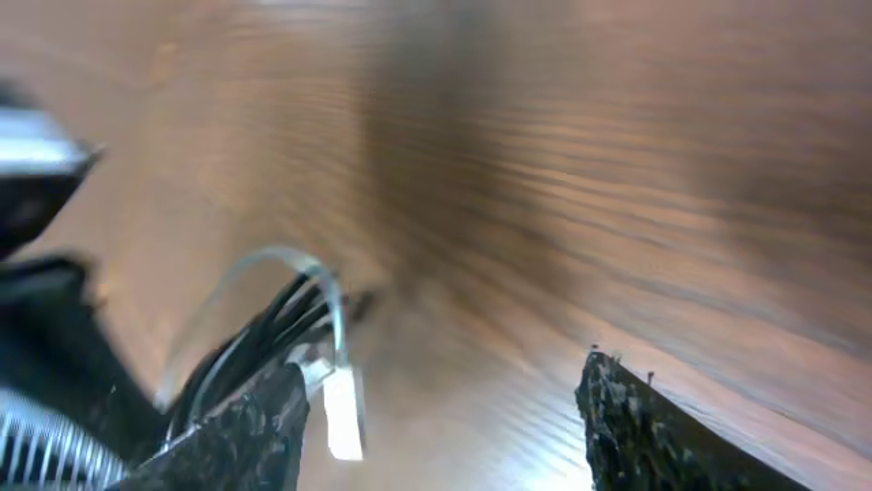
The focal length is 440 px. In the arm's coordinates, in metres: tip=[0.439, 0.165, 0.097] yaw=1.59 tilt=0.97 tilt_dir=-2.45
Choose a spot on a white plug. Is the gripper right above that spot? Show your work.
White plug: pixel (342, 411)
Where the gripper would land: (614, 389)
Gap right in the picture ≈ -0.174 m
Gap up in the picture ≈ -0.020 m
Picture right, in the arm's axes = (cos(yaw), sin(yaw)) = (cos(1.59), sin(1.59)) = (-0.019, 1.000)
Picture up, in the arm's axes = (-sin(yaw), cos(yaw)) = (-1.000, -0.019)
Move = gap right × picture right + gap up × picture up = -0.174 × (-0.019, 1.000) + (-0.020) × (-1.000, -0.019) = (0.023, -0.174) m
New position = tip + move = (0.439, 0.165) + (0.023, -0.174) = (0.462, -0.009) m
Distance to move = √(0.023² + (-0.174)²) = 0.176 m
Lined up (within 0.02 m)? 0.176 ≥ 0.02, so no
